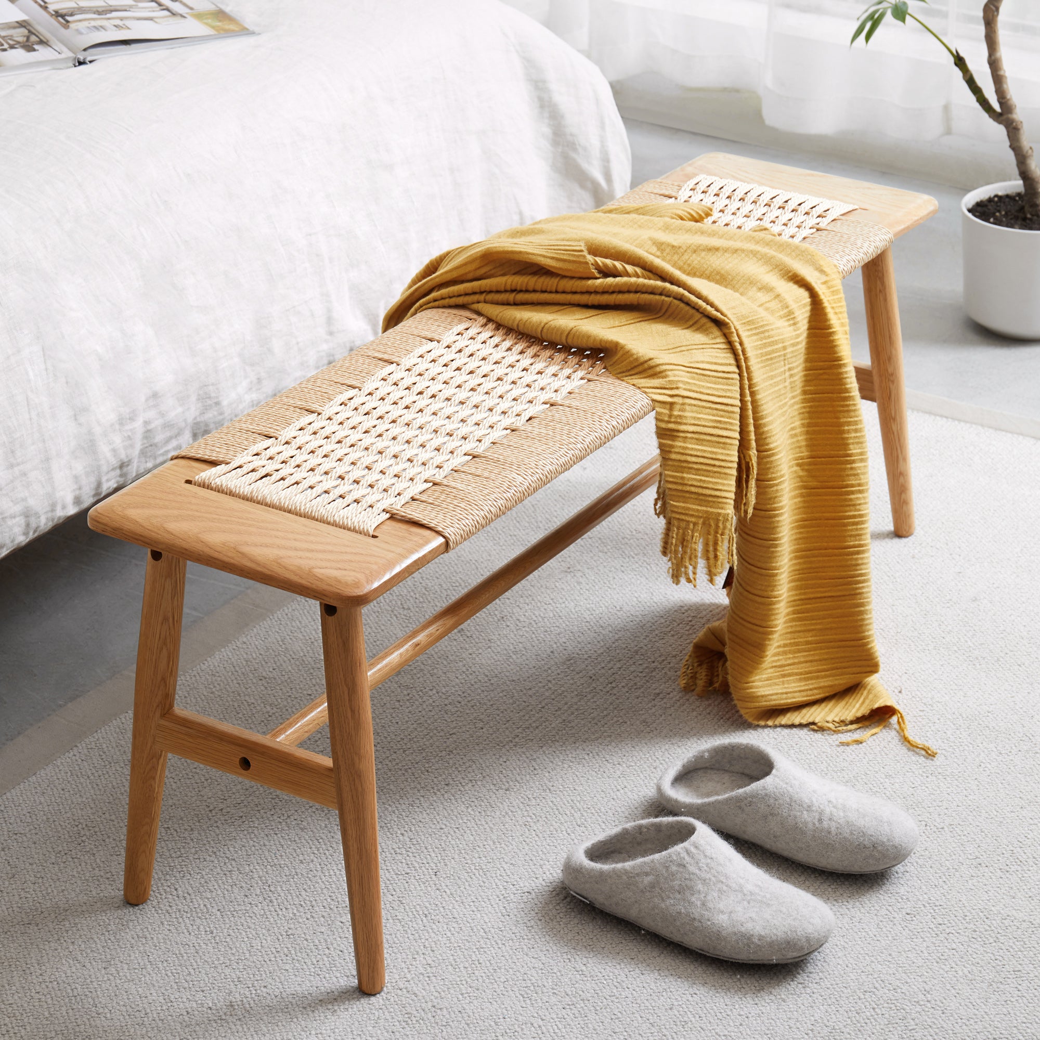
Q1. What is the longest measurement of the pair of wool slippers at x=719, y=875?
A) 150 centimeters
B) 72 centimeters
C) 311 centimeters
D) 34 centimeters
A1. D

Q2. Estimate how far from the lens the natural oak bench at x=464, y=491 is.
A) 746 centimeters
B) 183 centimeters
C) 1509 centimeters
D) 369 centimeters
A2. B

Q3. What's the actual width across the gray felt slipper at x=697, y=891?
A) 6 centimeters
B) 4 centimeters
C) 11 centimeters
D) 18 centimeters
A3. C

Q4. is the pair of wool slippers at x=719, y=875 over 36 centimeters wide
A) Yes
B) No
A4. B

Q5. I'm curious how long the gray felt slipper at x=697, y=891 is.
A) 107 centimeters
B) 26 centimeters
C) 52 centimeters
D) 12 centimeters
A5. B

